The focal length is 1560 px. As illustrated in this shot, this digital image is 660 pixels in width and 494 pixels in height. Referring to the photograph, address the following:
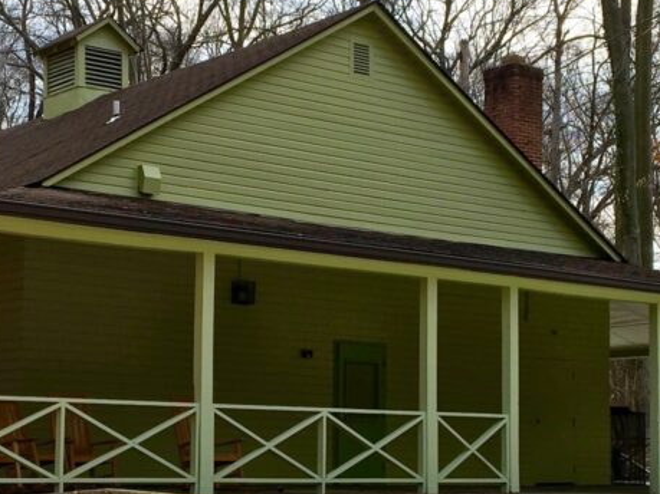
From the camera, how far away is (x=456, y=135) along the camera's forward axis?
64.6ft

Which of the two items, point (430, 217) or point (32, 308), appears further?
point (430, 217)

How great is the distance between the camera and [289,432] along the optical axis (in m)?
13.4

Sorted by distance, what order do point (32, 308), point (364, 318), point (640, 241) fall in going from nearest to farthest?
point (32, 308) < point (364, 318) < point (640, 241)

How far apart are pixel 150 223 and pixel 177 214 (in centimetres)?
263

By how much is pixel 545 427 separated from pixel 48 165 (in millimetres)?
7213

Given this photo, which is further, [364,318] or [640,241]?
[640,241]

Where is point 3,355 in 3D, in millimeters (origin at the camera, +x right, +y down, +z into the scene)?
(-3133, 1043, 14900)

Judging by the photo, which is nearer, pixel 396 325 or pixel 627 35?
pixel 396 325

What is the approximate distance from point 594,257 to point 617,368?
19.9 meters

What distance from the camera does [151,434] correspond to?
42.7ft

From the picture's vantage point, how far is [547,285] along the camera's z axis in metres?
15.7

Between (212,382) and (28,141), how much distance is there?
7539 millimetres

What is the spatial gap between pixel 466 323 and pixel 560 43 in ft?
57.5

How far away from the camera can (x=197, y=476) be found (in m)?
13.1

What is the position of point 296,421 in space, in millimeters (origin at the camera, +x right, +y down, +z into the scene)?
(-365, 1893, 17070)

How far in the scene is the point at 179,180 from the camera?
667 inches

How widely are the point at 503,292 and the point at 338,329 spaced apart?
2538mm

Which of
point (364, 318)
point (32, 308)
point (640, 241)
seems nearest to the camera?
point (32, 308)

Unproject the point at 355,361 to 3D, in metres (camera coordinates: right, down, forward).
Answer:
(0.29, 1.28, 17.72)

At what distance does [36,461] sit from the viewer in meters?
13.7

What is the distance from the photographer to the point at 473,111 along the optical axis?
19.5m

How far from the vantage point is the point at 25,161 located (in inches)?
716
